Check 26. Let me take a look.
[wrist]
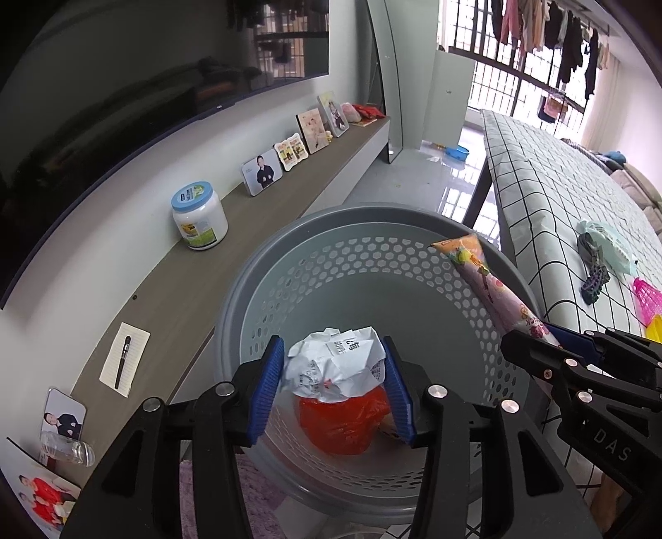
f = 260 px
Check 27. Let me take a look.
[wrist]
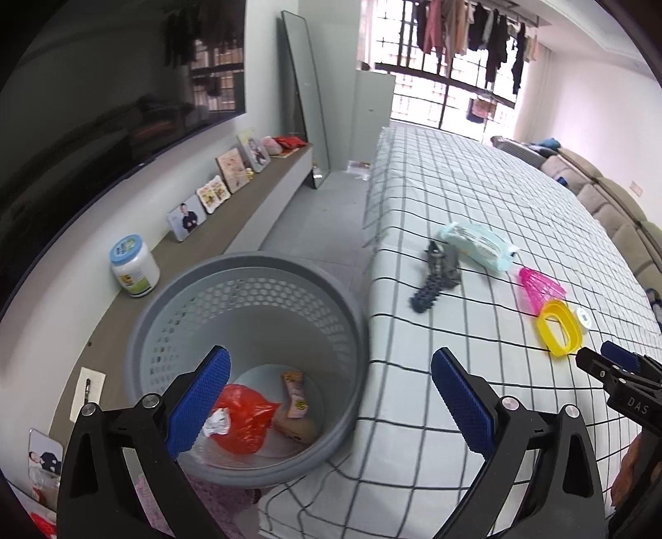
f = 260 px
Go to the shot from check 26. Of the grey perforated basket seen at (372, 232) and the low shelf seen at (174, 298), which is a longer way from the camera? the low shelf
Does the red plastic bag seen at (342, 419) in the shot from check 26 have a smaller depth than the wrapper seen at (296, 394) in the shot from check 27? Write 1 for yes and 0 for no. 1
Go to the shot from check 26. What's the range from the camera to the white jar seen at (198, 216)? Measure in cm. ~57.6 centimeters
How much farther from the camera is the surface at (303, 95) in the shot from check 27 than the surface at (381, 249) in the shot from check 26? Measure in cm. 120.8 centimeters
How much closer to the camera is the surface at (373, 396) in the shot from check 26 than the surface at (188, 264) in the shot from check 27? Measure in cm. 50.0 centimeters
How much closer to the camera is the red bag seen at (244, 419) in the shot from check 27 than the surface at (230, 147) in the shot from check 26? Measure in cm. 46.0 centimeters
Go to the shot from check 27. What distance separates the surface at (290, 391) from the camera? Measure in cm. ~39.1 centimeters
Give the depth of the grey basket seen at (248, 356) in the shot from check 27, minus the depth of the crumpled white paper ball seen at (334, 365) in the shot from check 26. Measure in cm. 32.5 centimeters
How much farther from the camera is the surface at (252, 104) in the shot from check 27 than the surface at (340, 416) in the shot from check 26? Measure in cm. 97.1 centimeters
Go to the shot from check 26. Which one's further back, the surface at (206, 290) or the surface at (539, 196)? the surface at (206, 290)
